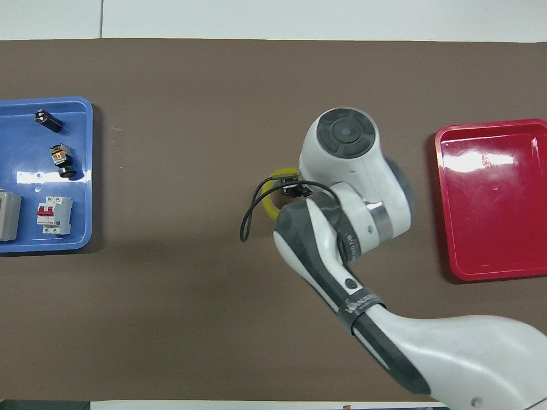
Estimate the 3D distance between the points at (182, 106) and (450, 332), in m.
0.72
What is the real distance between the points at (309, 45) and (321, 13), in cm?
8.7
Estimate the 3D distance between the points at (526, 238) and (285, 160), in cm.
54.7
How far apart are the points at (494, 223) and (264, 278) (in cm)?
51.3
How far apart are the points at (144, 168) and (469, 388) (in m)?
0.73
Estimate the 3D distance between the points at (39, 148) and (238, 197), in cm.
45.9
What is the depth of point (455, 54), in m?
0.89
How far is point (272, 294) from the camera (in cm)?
83.9
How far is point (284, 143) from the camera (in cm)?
87.3
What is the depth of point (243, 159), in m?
0.87
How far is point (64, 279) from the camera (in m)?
0.84
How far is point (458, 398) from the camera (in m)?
0.34
